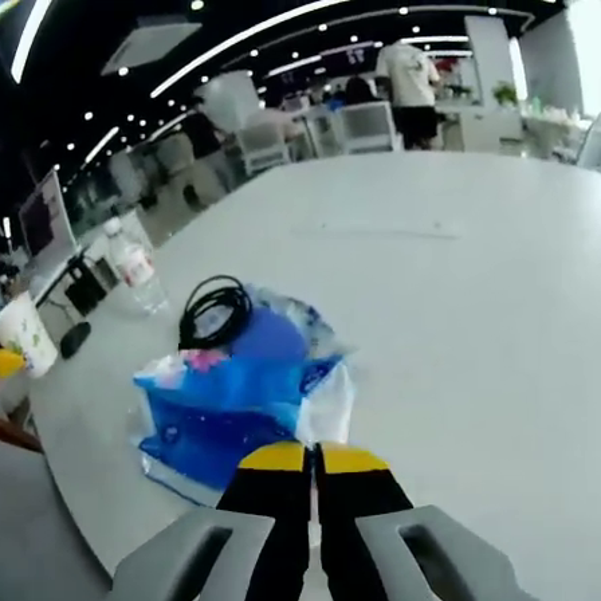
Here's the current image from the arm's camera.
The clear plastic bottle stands 17 centimetres high.
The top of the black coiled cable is 3 centimetres above the table.
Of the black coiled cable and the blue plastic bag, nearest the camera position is the blue plastic bag.
